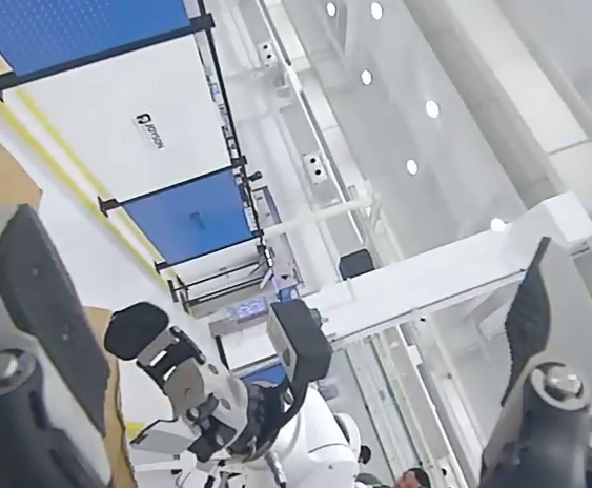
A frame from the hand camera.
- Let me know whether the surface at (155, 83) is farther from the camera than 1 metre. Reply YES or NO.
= YES
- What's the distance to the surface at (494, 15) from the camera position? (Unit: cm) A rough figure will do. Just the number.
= 571
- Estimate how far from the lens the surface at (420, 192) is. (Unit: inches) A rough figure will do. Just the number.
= 291
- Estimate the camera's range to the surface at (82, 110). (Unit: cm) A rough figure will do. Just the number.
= 276
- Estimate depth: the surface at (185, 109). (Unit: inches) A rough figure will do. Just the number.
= 117
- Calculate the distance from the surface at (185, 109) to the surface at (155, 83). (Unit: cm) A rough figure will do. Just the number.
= 29
